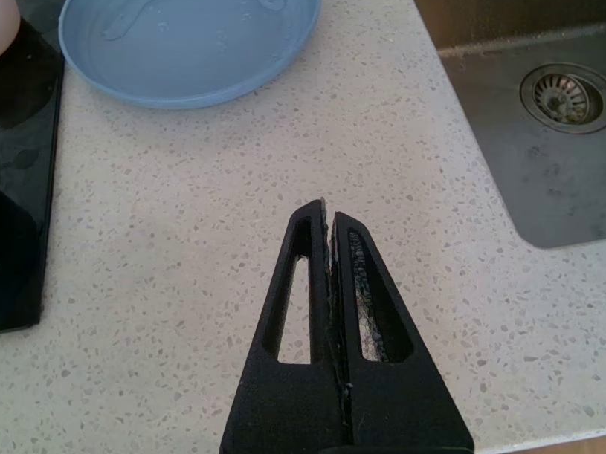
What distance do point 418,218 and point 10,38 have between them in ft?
1.137

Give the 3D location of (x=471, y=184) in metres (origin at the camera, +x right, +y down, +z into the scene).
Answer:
(0.109, -0.027, 0.321)

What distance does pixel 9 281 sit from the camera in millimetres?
293

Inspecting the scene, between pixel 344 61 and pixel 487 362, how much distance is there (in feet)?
0.794

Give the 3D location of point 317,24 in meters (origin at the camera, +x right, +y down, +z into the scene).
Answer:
(0.011, -0.167, 0.402)

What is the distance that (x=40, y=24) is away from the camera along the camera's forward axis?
0.405 meters

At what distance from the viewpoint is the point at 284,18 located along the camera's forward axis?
398 millimetres

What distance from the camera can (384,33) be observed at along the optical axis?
39.3 cm

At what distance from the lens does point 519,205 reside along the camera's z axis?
1.838ft

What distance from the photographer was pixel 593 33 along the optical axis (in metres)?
0.675

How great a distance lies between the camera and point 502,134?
60.8cm

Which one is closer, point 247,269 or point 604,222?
point 247,269

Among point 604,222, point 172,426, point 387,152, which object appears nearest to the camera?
point 172,426

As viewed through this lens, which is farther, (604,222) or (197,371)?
(604,222)

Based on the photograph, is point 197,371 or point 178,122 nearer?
point 197,371

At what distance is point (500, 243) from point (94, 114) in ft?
0.984

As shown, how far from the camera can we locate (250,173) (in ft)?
1.080

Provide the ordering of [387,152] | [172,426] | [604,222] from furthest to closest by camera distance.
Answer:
[604,222] → [387,152] → [172,426]

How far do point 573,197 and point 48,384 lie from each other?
55.6 cm

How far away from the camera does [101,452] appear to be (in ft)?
0.813

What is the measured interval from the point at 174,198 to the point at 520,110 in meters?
0.487

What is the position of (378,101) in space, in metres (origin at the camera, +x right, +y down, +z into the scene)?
(0.055, -0.091, 0.358)
